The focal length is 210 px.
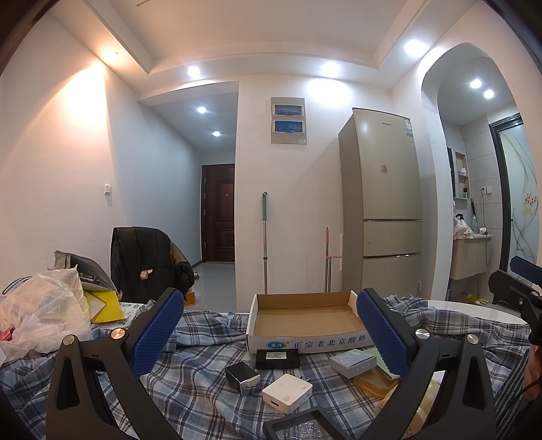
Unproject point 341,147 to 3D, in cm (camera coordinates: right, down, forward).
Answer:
(61.6, -70.5, 163.7)

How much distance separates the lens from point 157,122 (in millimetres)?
2323

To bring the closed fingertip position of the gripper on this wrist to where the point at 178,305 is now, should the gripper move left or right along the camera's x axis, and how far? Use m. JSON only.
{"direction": "left", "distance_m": 0.049}

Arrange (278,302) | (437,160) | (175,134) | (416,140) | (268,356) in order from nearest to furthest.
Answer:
(268,356) < (278,302) < (437,160) < (416,140) < (175,134)

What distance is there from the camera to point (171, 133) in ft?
9.291

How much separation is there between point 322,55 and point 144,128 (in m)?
2.197

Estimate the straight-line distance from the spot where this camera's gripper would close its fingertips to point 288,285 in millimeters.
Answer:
1709

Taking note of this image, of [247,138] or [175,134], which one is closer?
[247,138]

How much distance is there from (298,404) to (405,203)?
1470 mm

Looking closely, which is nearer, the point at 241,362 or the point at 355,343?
the point at 241,362

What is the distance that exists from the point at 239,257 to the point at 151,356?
1.739 metres

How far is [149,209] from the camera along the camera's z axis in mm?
2370

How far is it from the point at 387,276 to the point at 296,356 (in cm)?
127.9

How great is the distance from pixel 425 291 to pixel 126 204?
310.1cm

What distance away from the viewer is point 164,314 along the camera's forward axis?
83 mm

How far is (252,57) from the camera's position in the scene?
57.15 inches

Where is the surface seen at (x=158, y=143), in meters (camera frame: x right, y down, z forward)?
(-1.590, -1.204, 2.452)

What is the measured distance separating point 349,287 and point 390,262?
411 millimetres

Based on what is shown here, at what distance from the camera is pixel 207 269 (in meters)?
3.794

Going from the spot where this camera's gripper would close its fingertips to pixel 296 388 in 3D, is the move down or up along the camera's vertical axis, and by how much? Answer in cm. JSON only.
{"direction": "down", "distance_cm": 16.1}

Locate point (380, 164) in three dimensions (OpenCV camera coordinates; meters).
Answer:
(0.755, -0.442, 1.250)

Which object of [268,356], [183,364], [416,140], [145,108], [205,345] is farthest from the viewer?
[145,108]

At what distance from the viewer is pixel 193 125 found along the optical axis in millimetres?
2901

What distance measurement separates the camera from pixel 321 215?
5.759 ft

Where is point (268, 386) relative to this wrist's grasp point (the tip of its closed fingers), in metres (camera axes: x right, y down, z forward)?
(-0.003, 0.162, 0.074)

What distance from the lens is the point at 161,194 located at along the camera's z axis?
268.2 cm

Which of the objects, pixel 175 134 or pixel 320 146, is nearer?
pixel 320 146
